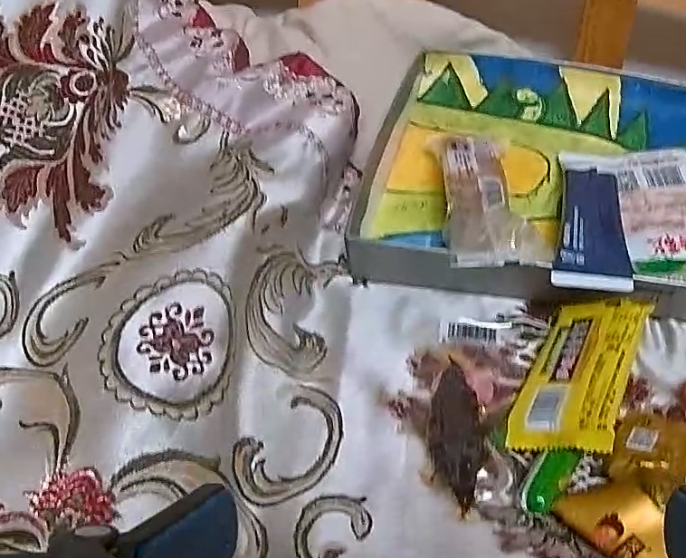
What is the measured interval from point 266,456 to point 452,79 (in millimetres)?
389

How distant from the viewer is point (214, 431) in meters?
0.28

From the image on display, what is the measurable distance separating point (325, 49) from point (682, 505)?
480 millimetres

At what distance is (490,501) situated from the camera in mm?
276

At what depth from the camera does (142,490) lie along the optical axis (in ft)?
0.76

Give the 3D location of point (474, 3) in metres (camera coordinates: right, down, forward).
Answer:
(0.114, -0.257, 0.577)

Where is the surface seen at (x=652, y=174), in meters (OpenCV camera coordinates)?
(0.229, -0.082, 0.461)

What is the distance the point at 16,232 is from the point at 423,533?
245 mm

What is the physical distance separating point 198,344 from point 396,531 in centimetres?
12.1

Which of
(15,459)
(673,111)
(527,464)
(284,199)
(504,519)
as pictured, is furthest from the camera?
(673,111)

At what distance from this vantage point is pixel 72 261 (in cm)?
35.3

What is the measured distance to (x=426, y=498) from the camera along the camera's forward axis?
0.906ft

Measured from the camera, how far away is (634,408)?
12.74 inches

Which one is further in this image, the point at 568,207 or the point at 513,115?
the point at 513,115

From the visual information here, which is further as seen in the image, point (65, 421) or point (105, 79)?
point (105, 79)

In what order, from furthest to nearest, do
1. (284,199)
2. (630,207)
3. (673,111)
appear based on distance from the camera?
(673,111) → (630,207) → (284,199)

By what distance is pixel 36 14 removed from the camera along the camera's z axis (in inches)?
15.17

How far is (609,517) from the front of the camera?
0.25 meters

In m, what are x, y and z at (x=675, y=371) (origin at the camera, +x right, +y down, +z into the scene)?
(0.187, 0.051, 0.344)

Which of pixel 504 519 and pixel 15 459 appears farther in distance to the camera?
pixel 504 519

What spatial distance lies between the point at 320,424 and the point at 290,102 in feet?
0.83

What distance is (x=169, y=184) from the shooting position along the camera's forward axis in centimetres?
41.5

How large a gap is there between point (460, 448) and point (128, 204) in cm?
24.6
